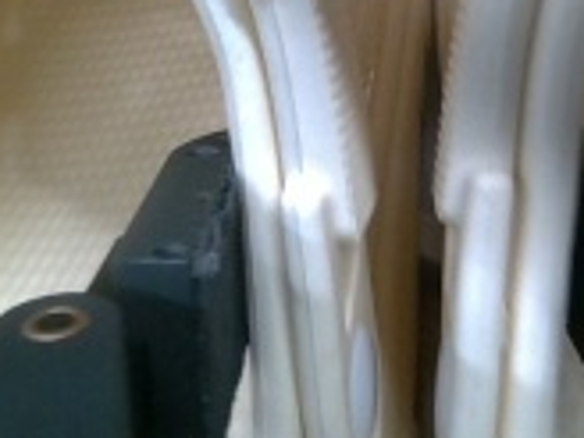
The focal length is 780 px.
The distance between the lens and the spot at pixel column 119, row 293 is 0.075 metres.
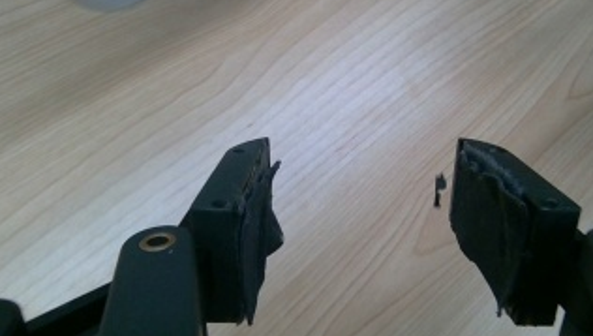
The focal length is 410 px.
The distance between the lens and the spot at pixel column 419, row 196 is 0.189 metres.
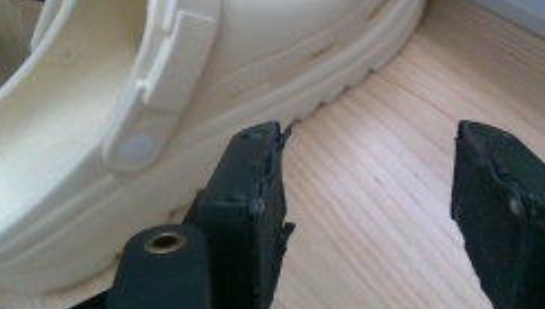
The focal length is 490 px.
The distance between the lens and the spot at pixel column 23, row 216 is 0.199 metres.
